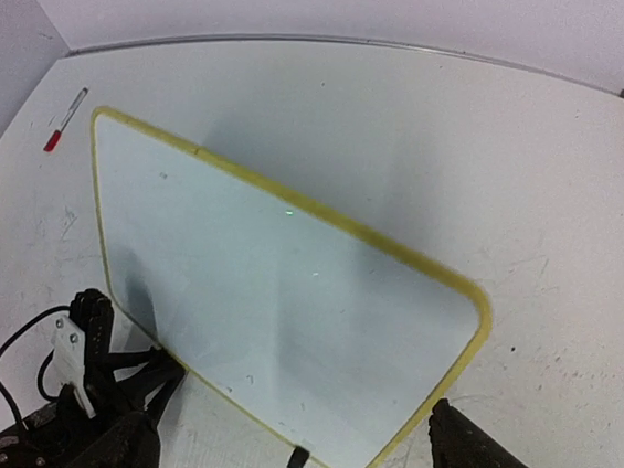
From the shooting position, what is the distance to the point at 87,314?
23.1 centimetres

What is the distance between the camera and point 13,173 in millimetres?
514

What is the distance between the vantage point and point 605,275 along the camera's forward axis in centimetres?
32.8

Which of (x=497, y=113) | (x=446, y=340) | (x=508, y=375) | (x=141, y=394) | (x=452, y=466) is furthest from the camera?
(x=497, y=113)

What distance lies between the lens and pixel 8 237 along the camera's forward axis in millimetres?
451

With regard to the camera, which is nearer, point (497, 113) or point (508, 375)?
point (508, 375)

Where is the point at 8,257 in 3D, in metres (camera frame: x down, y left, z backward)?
(0.032, 0.444, -0.434)

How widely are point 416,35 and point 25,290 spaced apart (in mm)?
675

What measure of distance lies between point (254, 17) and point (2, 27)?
1.770 feet

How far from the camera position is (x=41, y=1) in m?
0.575

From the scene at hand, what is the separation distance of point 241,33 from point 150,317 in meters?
0.513

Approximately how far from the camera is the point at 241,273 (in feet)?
0.760

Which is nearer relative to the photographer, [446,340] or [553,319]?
[446,340]

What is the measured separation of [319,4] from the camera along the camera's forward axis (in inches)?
20.32

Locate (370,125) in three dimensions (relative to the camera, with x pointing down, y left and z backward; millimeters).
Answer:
(-132, -72, -447)

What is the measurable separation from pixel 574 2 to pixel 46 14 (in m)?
0.996

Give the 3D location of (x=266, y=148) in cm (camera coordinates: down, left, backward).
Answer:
(-10.3, 5.4, -44.9)

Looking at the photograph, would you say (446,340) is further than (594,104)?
No

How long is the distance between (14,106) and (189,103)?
0.477 m

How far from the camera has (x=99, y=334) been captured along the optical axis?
239 mm

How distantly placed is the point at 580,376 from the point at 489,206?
0.202 metres

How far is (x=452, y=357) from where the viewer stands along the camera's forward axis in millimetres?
178

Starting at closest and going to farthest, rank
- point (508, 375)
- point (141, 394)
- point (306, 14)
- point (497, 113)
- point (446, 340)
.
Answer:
point (446, 340), point (141, 394), point (508, 375), point (497, 113), point (306, 14)
